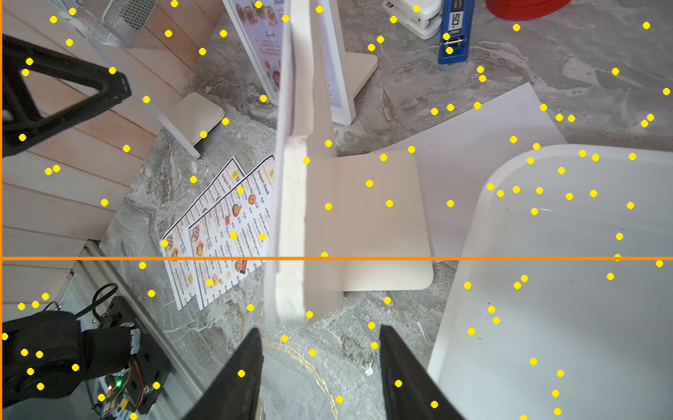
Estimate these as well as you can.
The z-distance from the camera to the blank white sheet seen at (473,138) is 10.2 inches.
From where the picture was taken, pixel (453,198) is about 9.9 inches away.
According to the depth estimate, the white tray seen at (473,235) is 6.8 inches from the camera.
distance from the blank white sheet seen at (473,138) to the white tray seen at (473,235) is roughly 5.4 inches
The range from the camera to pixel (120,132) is 21.5 inches.
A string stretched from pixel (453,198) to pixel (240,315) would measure 11.8 inches.
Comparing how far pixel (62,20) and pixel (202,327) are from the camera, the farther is pixel (62,20).
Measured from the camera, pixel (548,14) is 10.3 inches away.
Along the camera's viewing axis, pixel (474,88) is 10.8 inches out.
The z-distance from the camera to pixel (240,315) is 12.7 inches.
